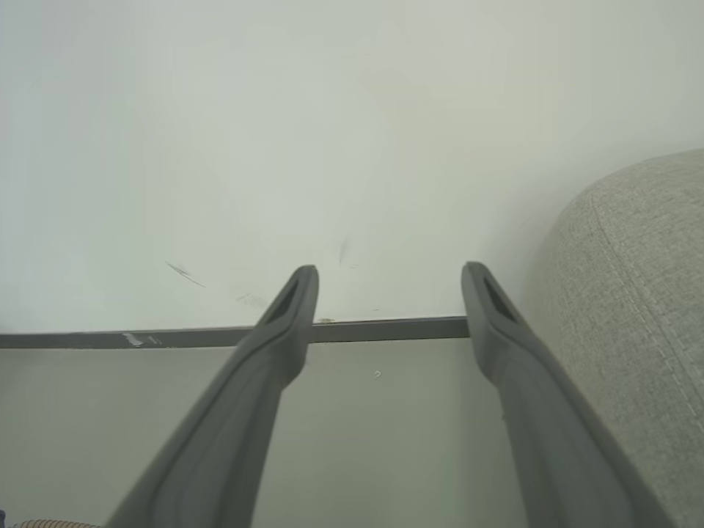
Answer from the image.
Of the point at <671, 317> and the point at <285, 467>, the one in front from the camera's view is the point at <671, 317>.
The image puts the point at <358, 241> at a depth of 44.9 cm.
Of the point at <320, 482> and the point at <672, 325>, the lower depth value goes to the point at <672, 325>.
